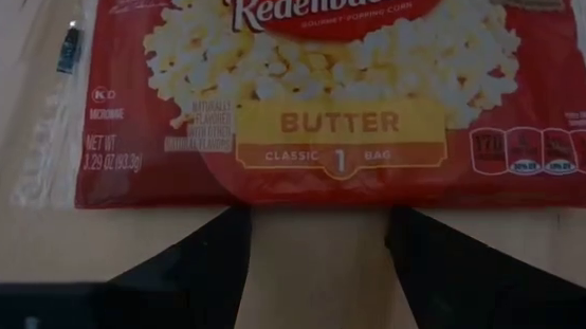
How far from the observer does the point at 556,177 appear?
9.3 centimetres

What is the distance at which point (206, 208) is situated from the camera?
108mm

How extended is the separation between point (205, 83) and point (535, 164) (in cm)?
9.7

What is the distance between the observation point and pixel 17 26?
0.387ft

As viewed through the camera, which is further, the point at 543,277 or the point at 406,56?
the point at 406,56

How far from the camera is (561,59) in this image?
9.9cm

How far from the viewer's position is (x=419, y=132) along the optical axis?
0.097 m

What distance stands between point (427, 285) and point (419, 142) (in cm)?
3.8

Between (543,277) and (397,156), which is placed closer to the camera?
(543,277)

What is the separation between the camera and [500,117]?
96 millimetres

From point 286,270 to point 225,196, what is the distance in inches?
1.13

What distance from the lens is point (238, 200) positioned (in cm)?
10.0

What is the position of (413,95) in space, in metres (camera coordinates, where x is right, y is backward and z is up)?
(0.035, -0.099, 0.020)

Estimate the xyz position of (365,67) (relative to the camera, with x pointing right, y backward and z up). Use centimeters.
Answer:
(2.2, -10.2, 2.9)

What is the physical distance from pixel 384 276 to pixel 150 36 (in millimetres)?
102

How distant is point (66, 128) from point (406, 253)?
0.369 ft

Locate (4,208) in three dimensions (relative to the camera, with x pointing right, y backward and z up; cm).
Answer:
(-9.1, -10.7, -1.4)

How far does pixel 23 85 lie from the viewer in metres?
0.114

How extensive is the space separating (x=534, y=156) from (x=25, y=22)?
0.169 meters

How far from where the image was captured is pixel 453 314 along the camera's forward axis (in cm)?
7.3

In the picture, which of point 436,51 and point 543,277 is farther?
point 436,51
